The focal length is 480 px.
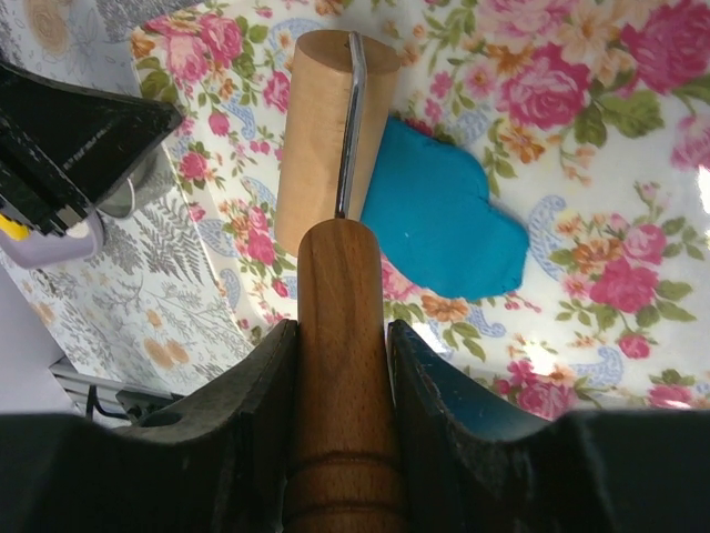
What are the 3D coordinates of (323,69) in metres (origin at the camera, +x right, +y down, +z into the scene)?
(-0.011, -0.067, 0.164)

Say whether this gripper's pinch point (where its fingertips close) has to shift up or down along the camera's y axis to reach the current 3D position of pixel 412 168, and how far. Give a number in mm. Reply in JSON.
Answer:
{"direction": "up", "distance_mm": 64}

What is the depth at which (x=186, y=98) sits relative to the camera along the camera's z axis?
27.5 cm

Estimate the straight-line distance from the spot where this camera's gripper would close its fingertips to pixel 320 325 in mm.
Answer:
25

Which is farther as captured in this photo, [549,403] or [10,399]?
[10,399]

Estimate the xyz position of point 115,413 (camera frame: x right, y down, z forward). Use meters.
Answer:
(-0.298, 0.183, 0.589)

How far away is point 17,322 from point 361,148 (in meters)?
0.723

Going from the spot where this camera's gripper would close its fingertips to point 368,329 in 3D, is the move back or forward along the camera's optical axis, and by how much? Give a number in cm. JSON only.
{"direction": "back", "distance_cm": 2.4}

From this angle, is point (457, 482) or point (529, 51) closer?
point (457, 482)

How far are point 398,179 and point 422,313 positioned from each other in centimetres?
8.1

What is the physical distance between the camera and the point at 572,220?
19.8cm

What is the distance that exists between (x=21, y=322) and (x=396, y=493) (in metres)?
0.783

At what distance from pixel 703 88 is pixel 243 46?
7.61 inches

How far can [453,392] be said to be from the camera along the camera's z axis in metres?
0.088

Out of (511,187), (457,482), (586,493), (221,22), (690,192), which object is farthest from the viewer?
(221,22)

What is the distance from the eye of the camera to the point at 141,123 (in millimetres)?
258

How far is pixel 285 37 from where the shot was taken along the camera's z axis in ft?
0.726

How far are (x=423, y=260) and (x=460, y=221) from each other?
30 mm

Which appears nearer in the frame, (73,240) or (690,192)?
(690,192)

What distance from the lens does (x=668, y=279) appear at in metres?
0.191

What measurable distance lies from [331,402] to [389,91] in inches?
4.77

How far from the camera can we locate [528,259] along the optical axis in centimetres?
21.7

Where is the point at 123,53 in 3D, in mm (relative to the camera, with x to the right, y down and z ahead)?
(-139, -128, 286)

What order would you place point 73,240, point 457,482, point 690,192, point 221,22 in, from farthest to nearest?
point 73,240
point 221,22
point 690,192
point 457,482

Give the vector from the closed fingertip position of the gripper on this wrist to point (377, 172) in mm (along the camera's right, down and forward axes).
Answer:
(14, -64, 80)

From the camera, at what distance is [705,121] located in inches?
6.28

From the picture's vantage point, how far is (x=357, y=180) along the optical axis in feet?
0.648
